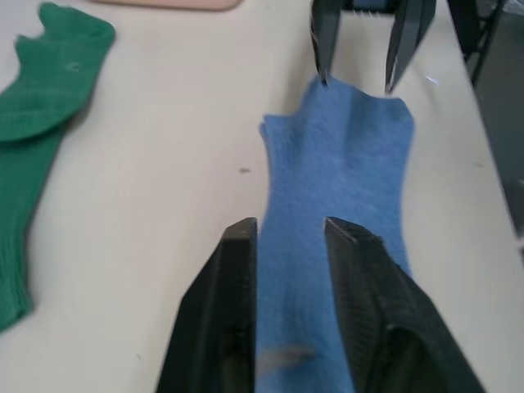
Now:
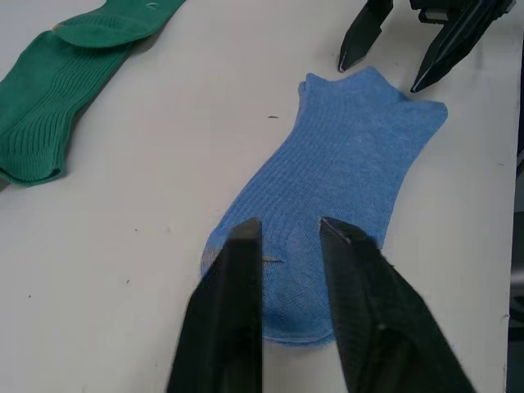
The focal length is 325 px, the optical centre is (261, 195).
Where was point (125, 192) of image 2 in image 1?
[112, 311]
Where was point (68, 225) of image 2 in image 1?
[56, 375]
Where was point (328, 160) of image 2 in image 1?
[319, 211]
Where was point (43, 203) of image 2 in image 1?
[17, 355]
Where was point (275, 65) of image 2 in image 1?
[227, 109]
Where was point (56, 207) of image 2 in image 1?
[35, 355]
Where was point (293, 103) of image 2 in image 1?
[260, 149]
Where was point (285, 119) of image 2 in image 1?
[257, 173]
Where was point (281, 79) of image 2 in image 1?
[238, 124]
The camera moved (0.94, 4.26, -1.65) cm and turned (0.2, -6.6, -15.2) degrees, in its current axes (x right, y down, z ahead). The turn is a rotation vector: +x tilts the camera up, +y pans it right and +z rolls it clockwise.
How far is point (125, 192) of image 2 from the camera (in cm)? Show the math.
Match in image 1: (112, 311)
Lens distortion: small
With the camera's turn undone = (112, 311) rotated by (-0.2, 6.6, 15.2) degrees = (131, 270)
Disparity in y = 270 - 192 = 78 px
Pixels from centre = 270 - 195 = 75 px
Depth = (focal length * move down - pixels from centre * move ahead) / disparity = (325 * 4.26 - 75 * (-1.65)) / 78 = (1384.5 - (-123.75)) / 78 = 1508.25 / 78 = 19.3 cm
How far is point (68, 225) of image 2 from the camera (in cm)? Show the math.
Match in image 1: (56, 375)
Lens distortion: small
With the camera's turn undone = (56, 375) rotated by (-0.2, 6.6, 15.2) degrees = (68, 313)
Disparity in y = 313 - 225 = 88 px
Pixels from centre = 313 - 195 = 118 px
Depth = (focal length * move down - pixels from centre * move ahead) / disparity = (325 * 4.26 - 118 * (-1.65)) / 88 = (1384.5 - (-194.7)) / 88 = 1579.2 / 88 = 17.9 cm
